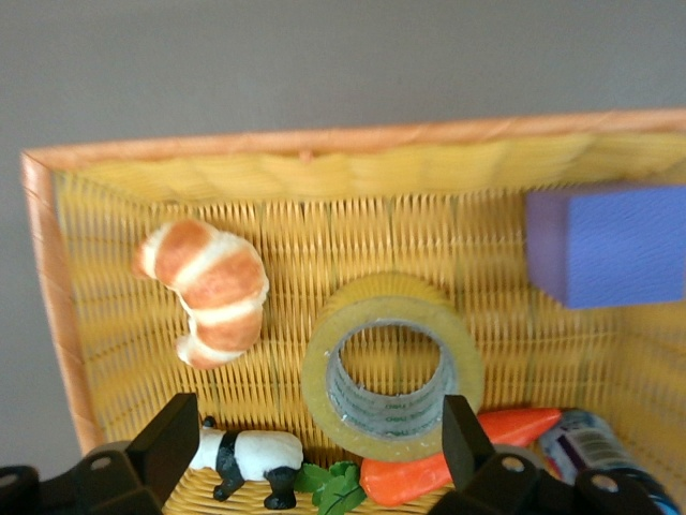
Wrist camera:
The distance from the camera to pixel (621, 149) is 22.4 cm.
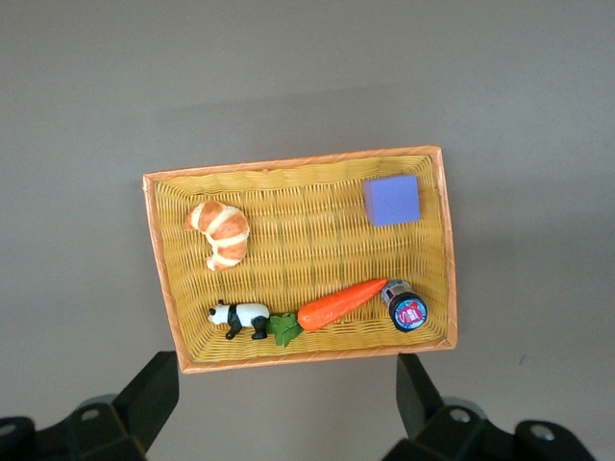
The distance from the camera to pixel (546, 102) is 53.9 cm.
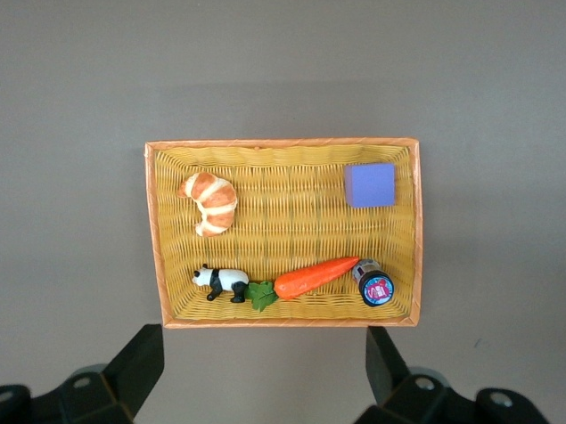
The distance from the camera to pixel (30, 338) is 60.4 cm.
